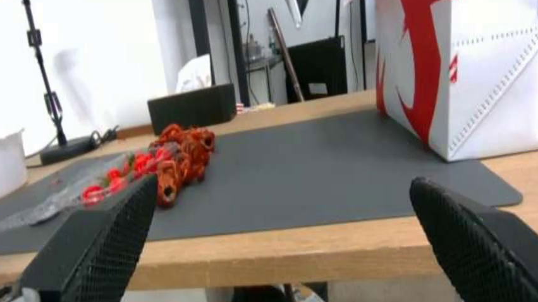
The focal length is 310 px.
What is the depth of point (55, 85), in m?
1.033
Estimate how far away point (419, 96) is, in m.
0.377
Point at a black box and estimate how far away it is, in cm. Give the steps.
Pixel: (212, 105)
Edges: (151, 118), (235, 100)
Span in pixels = √((235 − 151)² + (118 − 100)²) = 86 px
Actual span ≈ 23.7 cm
Depth = focal length × actual span / span in pixels = 310 × 23.7 / 86 = 85.4 cm
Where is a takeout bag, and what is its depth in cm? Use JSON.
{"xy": [467, 12], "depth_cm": 29.9}
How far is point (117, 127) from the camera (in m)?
0.980
